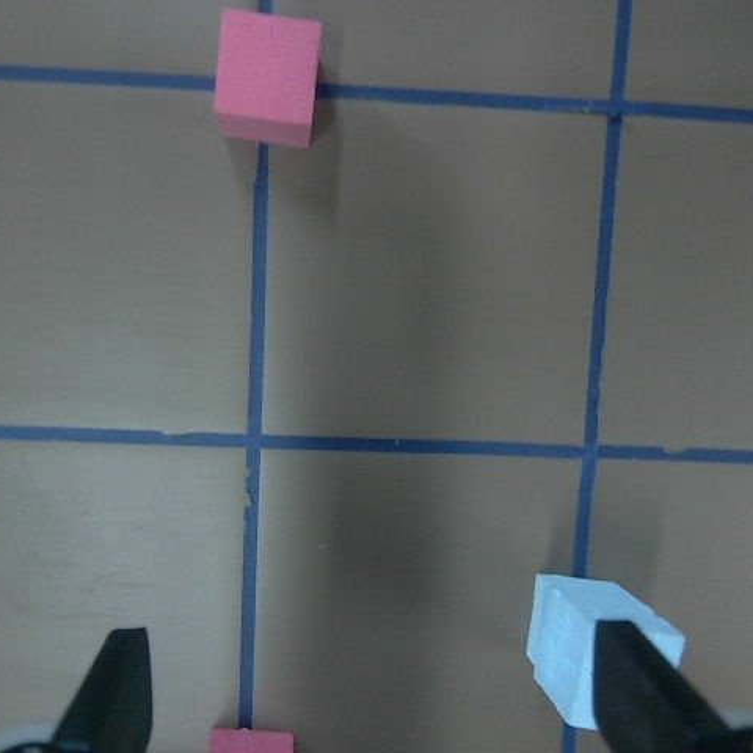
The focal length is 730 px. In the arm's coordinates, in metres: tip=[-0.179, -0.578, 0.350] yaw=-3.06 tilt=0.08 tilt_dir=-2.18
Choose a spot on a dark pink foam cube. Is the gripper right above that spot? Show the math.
Dark pink foam cube: at (269, 54)
Where the gripper would land: (306, 436)
Error right in the image ≈ -0.018 m
Error up in the image ≈ 0.237 m
Image right, in the arm's axes = (cos(yaw), sin(yaw)) = (cos(-3.06), sin(-3.06)) = (-0.997, -0.082)
Image up, in the arm's axes = (-sin(yaw), cos(yaw)) = (0.082, -0.997)
Move = error right * image right + error up * image up = -0.018 * (-0.997, -0.082) + 0.237 * (0.082, -0.997) = (0.037, -0.235) m
Target = tip + move = (-0.179, -0.578) + (0.037, -0.235) = (-0.142, -0.813) m
Distance to move = sqrt(0.037^2 + (-0.235)^2) = 0.238 m
Lined up (within 0.02 m)? 0.238 >= 0.02, so no
